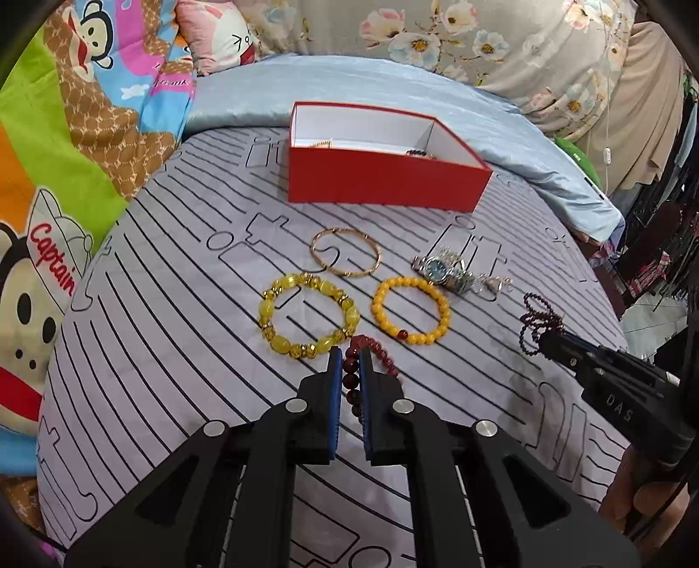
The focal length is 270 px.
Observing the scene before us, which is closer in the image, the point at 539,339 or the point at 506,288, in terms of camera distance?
the point at 539,339

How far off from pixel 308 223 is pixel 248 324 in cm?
11.7

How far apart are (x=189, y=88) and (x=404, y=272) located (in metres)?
0.57

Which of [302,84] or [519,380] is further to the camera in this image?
[302,84]

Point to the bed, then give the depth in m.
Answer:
(175,350), 0.158 m

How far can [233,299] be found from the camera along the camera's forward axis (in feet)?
0.63

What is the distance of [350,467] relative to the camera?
134mm

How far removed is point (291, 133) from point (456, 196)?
7.73 inches

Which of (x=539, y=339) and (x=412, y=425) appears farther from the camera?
(x=539, y=339)

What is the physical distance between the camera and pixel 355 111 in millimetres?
340

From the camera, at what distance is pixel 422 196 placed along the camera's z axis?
280mm

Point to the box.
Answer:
(385,175)

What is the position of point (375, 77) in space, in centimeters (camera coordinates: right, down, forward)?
(8.8, -68.7, 69.9)

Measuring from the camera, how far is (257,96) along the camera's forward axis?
1.348ft

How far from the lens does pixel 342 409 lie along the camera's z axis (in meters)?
0.16

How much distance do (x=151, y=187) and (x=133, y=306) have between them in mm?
186

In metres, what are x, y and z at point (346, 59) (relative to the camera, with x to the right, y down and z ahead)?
(-0.013, -0.905, 0.808)

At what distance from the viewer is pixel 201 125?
35.8 centimetres

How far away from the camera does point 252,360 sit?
16.7 cm
